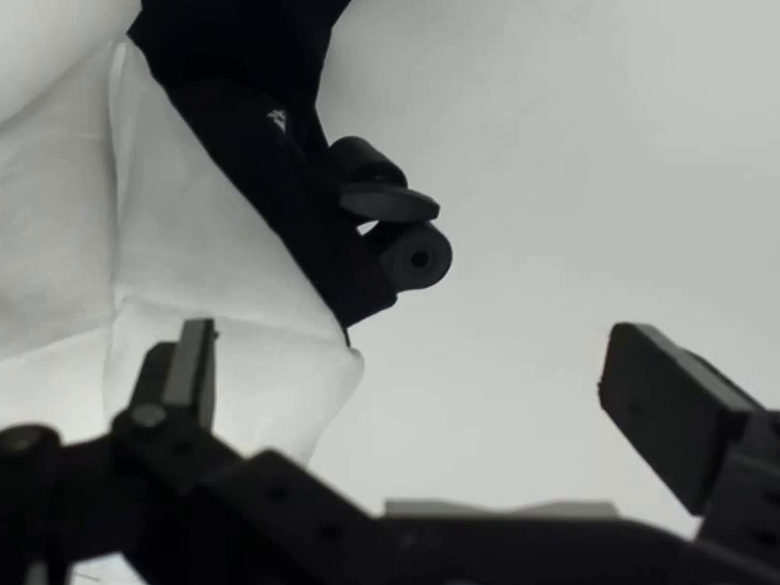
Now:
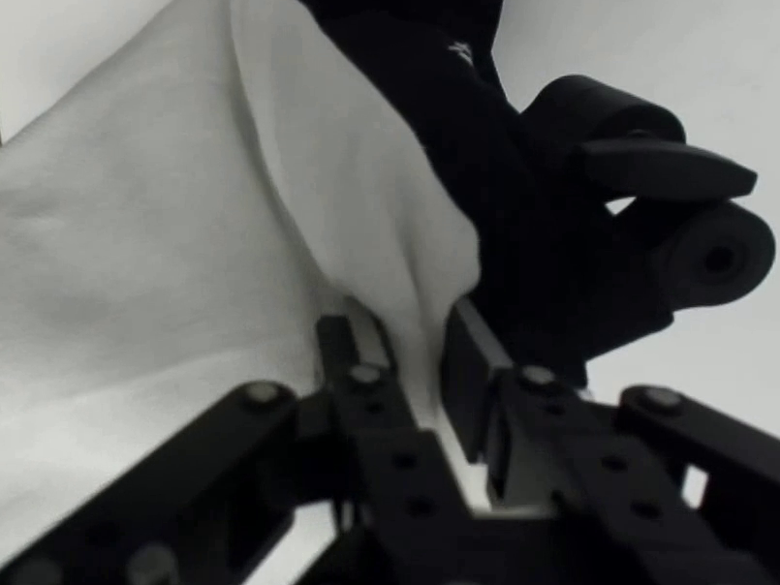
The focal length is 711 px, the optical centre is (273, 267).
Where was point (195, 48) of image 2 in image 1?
[80, 113]
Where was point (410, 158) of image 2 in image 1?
[225, 192]
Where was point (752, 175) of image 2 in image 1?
[437, 207]
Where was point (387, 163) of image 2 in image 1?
[210, 195]
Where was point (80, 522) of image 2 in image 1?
on the gripper
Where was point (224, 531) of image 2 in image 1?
on the gripper
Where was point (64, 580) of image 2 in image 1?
on the gripper
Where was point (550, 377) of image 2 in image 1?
on the gripper
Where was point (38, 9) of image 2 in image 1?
out of view
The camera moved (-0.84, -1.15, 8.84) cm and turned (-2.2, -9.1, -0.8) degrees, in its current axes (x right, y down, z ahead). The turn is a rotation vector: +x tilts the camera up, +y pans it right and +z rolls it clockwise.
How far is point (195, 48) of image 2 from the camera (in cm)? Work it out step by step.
Match in image 1: (80, 113)
Lens distortion: small
With the camera's turn undone = (80, 113) rotated by (2.2, 9.1, 0.8) degrees = (198, 87)
Disparity in y = 87 - 48 = 39 px
Pixels from centre = 87 - 267 = -180 px
Depth = (focal length * move down - pixels from centre * move ahead) / disparity = (711 * (-1.15) - (-180) * 8.84) / 39 = (-817.65 - (-1591.2)) / 39 = 773.55 / 39 = 19.8 cm
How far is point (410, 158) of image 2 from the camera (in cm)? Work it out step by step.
Match in image 1: (225, 192)
Lens distortion: small
With the camera's turn undone = (225, 192) rotated by (2.2, 9.1, 0.8) degrees = (339, 164)
Disparity in x = 339 - 410 = -71 px
Pixels from centre = 339 - 273 = 66 px
Depth = (focal length * move right - pixels from centre * move ahead) / disparity = (711 * (-0.84) - 66 * 8.84) / (-71) = (-597.24 - 583.44) / (-71) = -1180.68 / (-71) = 16.6 cm
